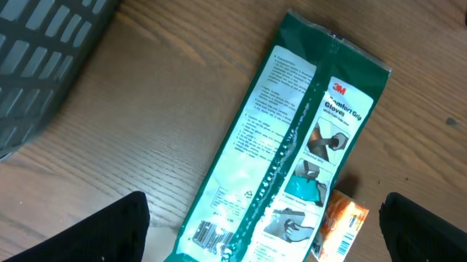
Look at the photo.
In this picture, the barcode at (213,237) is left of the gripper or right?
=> I'm going with left.
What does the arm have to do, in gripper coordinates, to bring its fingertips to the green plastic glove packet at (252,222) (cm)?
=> Move the gripper 1.0 centimeters left, 15.5 centimeters down and 13.1 centimeters forward.
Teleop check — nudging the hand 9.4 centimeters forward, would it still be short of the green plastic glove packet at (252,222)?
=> yep
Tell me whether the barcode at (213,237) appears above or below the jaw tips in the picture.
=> The barcode at (213,237) appears below the jaw tips in the picture.
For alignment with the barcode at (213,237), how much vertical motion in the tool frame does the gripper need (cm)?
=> Shift 16.8 centimeters down to line up.
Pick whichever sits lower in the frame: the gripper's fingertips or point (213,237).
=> In the frame, point (213,237) appears lower than the gripper's fingertips.
